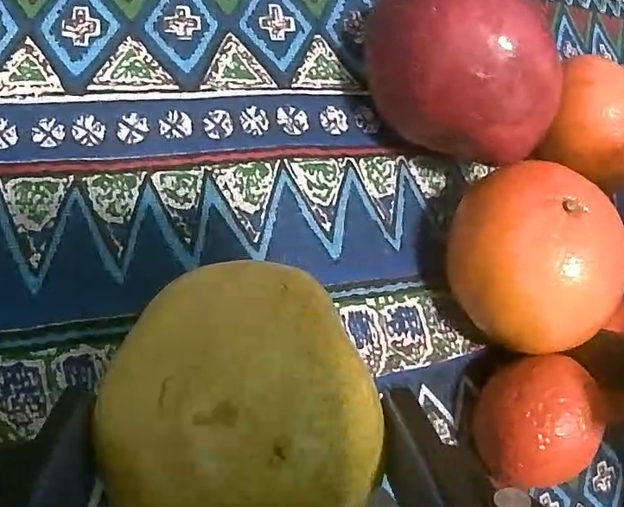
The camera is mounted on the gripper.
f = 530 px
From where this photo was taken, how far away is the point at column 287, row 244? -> Approximately 171mm.
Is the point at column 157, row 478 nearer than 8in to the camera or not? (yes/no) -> yes
